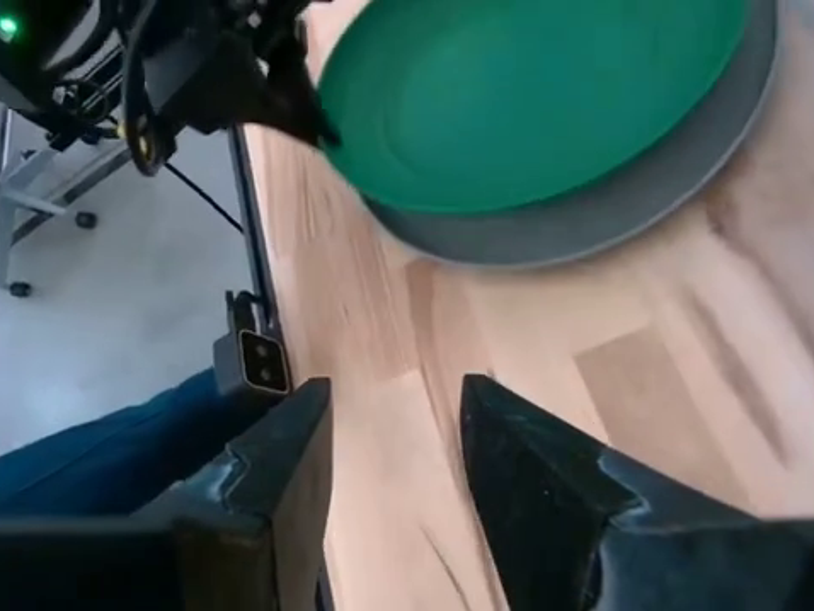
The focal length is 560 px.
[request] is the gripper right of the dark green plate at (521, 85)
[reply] no
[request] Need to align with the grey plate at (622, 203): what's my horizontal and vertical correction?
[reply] right 13.4 centimetres / up 0.3 centimetres
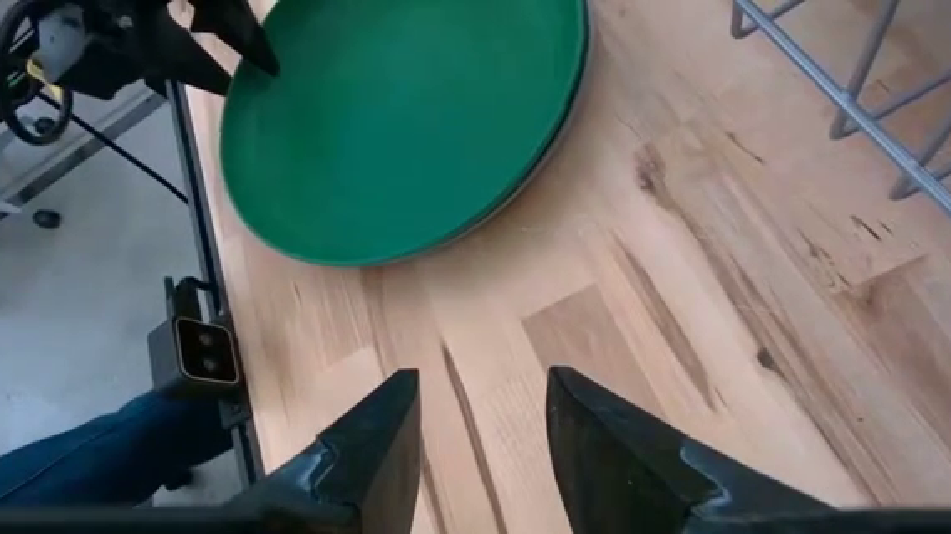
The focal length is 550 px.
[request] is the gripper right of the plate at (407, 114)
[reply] yes
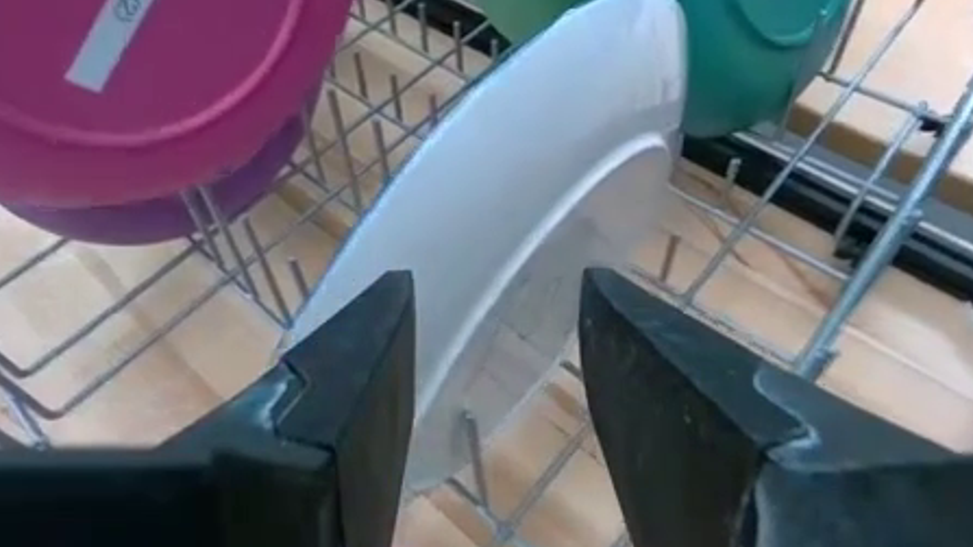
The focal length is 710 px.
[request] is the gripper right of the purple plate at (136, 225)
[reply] yes
